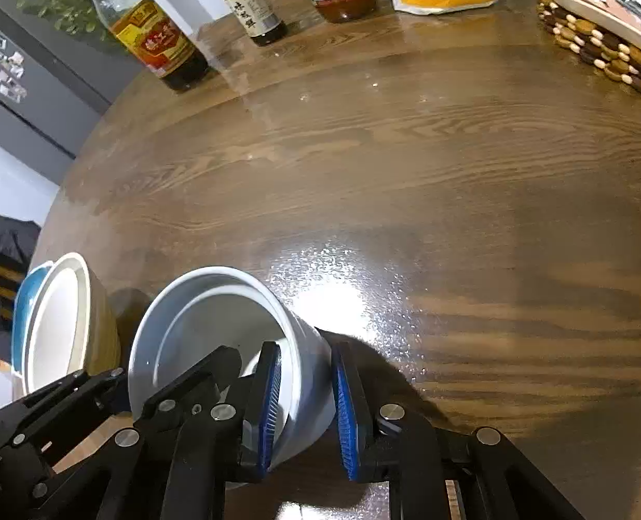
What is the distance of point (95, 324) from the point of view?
6.26 inches

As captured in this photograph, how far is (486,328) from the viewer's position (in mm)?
130

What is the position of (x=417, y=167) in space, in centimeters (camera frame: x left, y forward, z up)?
(-5.7, 17.6, 5.4)

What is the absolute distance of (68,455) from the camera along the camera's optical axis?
0.642ft

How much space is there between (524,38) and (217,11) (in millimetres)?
1434

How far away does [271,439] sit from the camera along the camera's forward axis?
0.077 meters

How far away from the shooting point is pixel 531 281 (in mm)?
128

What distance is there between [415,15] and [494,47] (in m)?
0.099

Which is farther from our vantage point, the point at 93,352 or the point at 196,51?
the point at 196,51

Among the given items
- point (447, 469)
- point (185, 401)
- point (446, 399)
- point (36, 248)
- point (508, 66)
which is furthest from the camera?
point (36, 248)

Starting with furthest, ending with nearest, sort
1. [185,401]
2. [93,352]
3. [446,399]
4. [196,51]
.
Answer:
1. [196,51]
2. [93,352]
3. [446,399]
4. [185,401]

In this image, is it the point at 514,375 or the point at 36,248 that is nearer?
the point at 514,375

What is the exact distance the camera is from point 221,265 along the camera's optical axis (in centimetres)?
20.3

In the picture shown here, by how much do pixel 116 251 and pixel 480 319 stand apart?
30.5cm

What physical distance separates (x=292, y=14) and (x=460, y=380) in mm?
447

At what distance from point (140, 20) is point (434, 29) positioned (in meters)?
0.310

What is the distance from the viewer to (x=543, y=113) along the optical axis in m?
0.156

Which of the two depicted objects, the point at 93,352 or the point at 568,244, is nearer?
the point at 568,244

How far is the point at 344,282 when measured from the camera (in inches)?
6.52

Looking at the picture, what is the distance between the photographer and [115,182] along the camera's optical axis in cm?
32.9

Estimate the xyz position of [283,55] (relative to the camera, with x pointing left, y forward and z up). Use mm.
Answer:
(36, 288, 217)

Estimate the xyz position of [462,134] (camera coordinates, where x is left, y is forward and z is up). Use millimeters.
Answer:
(-88, 173, 78)

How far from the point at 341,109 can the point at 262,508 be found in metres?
0.263
